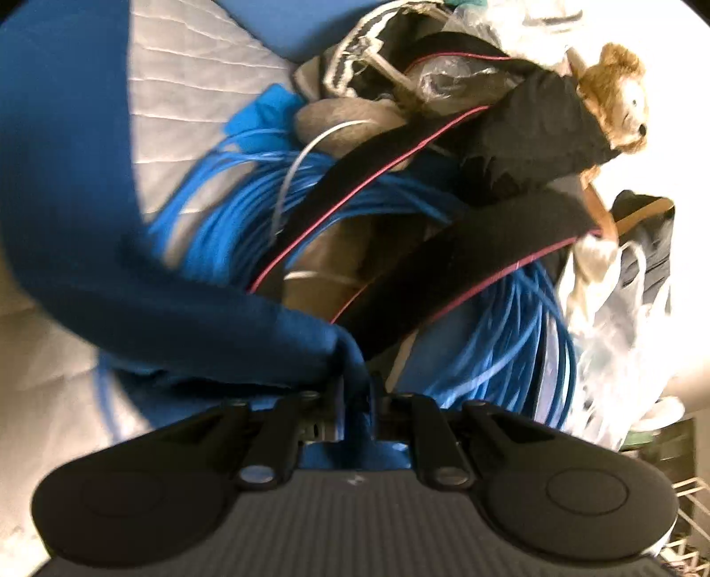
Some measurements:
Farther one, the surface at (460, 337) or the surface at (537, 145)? surface at (537, 145)
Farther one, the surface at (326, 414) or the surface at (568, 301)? surface at (568, 301)
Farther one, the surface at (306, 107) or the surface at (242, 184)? surface at (306, 107)
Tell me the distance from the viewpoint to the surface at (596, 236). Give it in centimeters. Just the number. 24.6
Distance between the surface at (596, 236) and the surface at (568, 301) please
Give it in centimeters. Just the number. 8.2
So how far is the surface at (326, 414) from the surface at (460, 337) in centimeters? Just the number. 13.6
